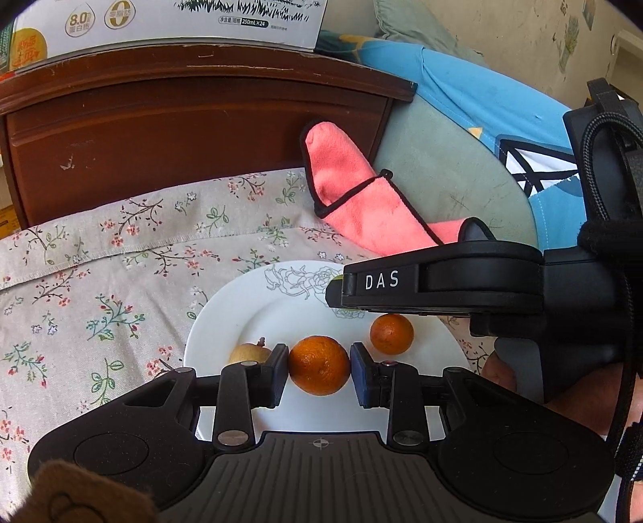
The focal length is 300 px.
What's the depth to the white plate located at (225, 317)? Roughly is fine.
0.19 m
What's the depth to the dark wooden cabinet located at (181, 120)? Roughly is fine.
0.22 m
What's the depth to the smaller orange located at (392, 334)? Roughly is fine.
0.20 m
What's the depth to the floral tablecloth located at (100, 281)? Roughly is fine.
0.20 m
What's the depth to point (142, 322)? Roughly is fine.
0.18 m
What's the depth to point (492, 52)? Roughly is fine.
0.75 m
